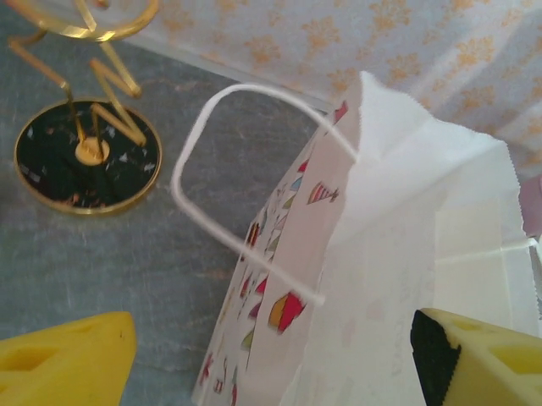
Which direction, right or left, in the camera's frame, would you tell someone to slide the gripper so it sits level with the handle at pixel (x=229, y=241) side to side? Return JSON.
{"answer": "left"}

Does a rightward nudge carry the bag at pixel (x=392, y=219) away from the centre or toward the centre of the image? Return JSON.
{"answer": "away from the centre"}

